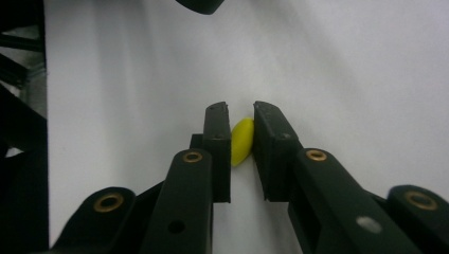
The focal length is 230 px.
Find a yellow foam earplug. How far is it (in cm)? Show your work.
Location: (244, 129)
Edges: (240, 162), (244, 118)
Span in the image = √((244 − 240)² + (162 − 118)²) = 44 px
Real span ≈ 2.0 cm
Depth = focal length × real span / span in the image = 230 × 2.0 / 44 = 10.5 cm
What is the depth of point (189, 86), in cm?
12.8
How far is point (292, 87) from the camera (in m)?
0.116
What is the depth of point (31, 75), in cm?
105.7
